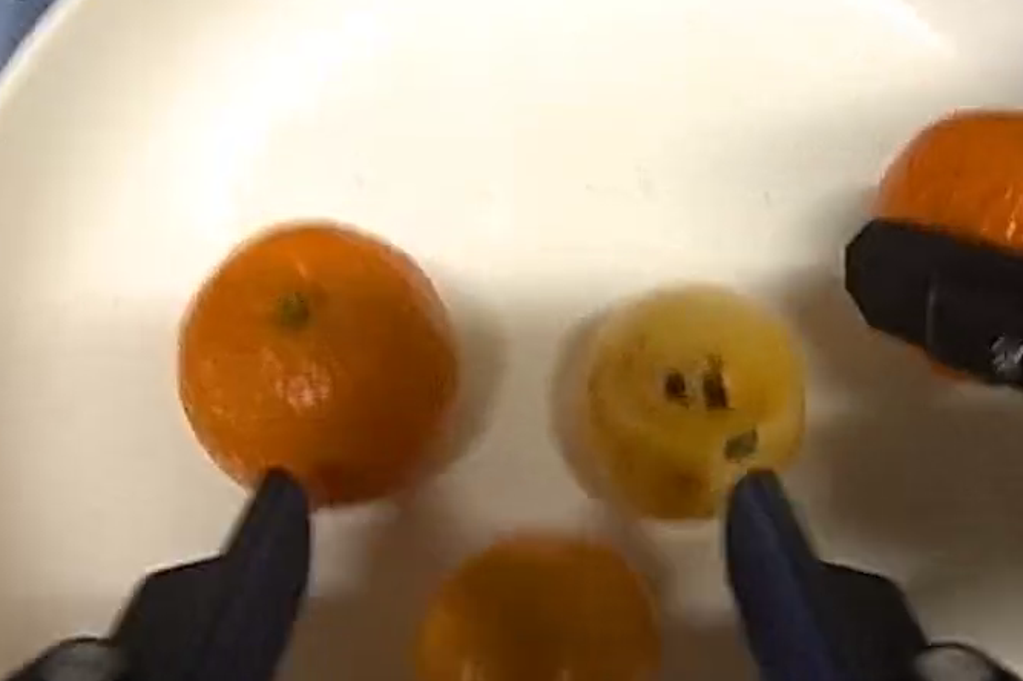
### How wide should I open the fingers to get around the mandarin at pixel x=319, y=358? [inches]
~1.7 in

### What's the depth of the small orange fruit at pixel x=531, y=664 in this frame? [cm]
~12.0 cm

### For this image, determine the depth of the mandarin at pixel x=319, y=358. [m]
~0.133 m

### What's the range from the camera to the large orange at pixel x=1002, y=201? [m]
~0.126 m

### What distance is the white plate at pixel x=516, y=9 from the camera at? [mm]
~200 mm

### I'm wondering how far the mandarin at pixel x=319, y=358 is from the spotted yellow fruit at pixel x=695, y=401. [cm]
~5.5 cm

